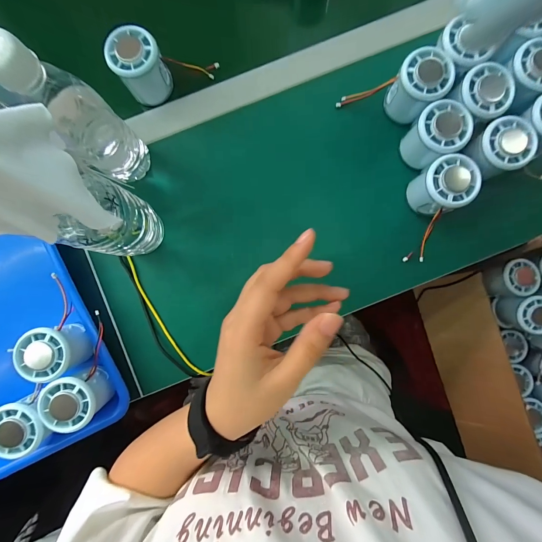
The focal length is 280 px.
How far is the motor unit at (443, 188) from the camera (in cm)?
32.1
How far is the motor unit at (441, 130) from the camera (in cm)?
32.6
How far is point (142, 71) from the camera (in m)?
0.311
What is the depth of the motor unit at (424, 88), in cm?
32.7
